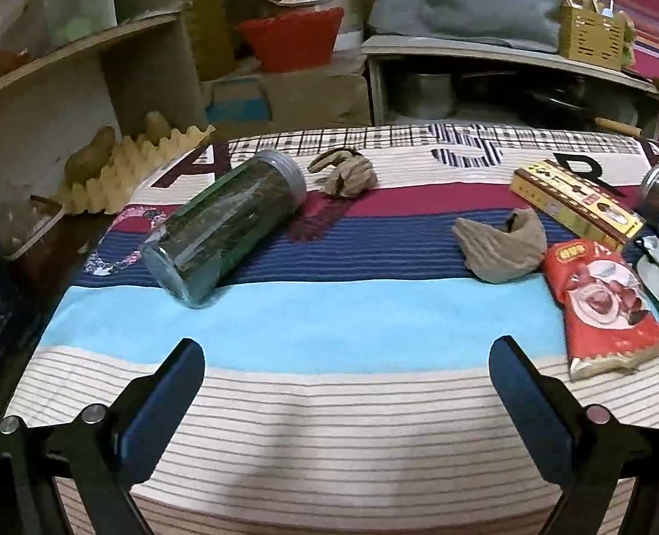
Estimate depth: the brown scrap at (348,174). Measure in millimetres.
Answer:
That's 276 millimetres.
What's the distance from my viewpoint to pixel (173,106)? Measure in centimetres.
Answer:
That's 64.0 centimetres.
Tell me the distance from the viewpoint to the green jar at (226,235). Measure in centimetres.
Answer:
22.6 centimetres, roughly.
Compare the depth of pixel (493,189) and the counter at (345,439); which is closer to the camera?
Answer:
I'd say the counter at (345,439).
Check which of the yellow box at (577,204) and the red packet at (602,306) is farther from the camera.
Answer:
That's the yellow box.
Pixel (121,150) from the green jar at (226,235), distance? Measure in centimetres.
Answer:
About 63.1 centimetres.
